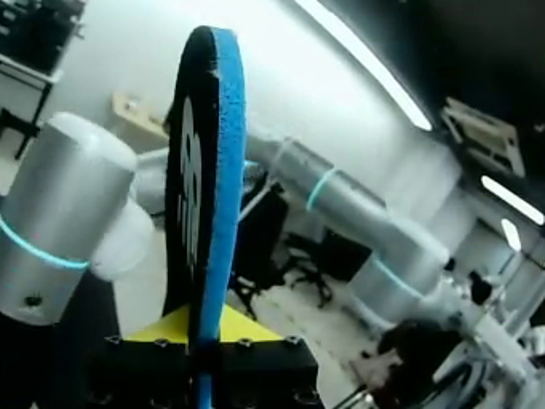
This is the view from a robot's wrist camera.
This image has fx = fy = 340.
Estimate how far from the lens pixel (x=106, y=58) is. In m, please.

2.516 m

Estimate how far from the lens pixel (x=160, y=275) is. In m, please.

2.252 m

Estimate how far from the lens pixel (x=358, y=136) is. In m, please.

4.326 m

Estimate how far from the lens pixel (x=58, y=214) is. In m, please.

0.224 m

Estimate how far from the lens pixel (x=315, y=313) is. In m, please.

3.285 m

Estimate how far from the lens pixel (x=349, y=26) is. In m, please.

2.933 m

